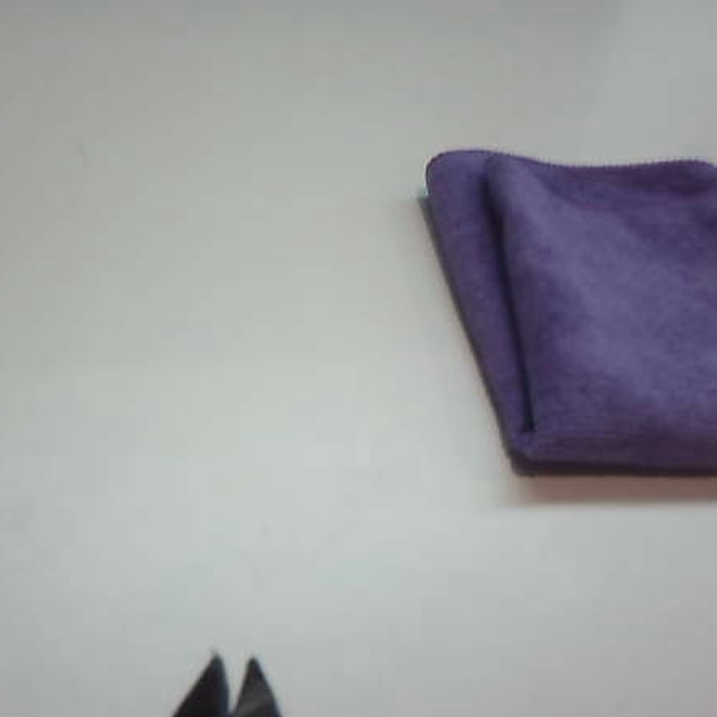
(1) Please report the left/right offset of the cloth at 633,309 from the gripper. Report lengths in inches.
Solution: To line the gripper up with the cloth at 633,309, it needs to move 4.9 in to the right.
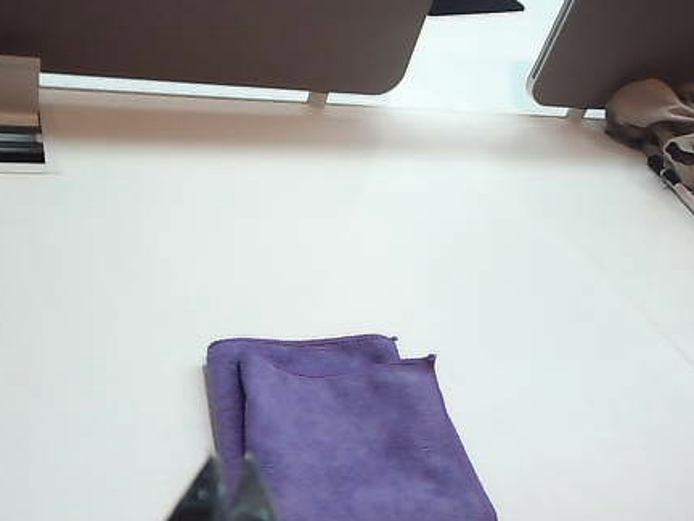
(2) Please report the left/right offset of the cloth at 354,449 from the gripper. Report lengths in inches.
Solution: To line the gripper up with the cloth at 354,449, it needs to move 1.6 in to the right.
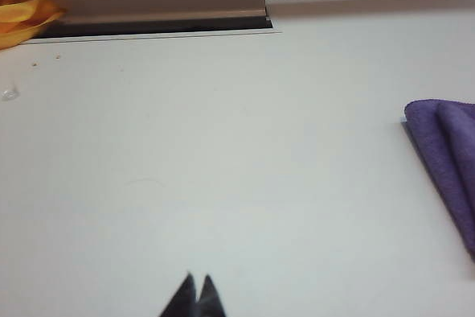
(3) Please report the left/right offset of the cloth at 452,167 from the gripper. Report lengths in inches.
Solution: To line the gripper up with the cloth at 452,167, it needs to move 6.7 in to the right.
